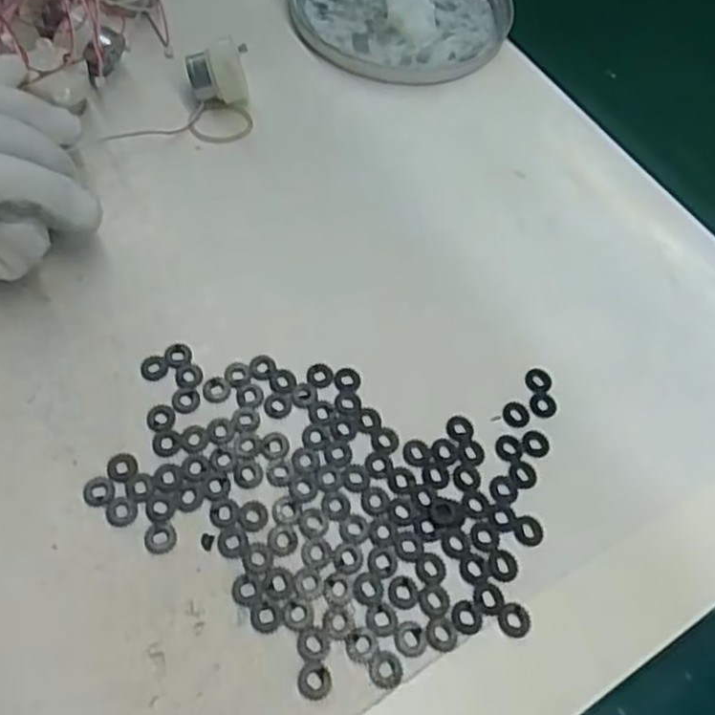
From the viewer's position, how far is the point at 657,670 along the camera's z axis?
266mm

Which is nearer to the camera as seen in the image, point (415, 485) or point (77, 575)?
point (77, 575)

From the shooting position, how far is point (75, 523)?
0.257 meters

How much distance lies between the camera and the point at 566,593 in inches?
10.70

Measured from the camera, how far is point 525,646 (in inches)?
10.31

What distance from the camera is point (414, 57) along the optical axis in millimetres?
397

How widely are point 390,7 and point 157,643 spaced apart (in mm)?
342

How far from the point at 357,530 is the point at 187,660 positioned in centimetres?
6.9

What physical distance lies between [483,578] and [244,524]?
85 millimetres

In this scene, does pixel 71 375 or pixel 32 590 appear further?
pixel 71 375

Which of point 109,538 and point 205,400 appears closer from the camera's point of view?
point 109,538

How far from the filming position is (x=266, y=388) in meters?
0.291

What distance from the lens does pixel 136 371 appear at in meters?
0.287

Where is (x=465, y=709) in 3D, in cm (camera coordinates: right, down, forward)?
(3.3, 10.9, 25.1)

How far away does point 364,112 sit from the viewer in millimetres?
369

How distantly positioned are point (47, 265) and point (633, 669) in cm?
26.6

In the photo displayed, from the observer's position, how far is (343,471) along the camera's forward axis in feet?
0.916

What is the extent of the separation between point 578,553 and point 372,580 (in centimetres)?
7.6

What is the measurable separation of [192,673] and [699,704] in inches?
6.49

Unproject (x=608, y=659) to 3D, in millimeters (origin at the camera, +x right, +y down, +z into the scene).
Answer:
(82, 98, 265)

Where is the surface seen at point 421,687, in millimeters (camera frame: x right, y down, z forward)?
(19, 103, 251)
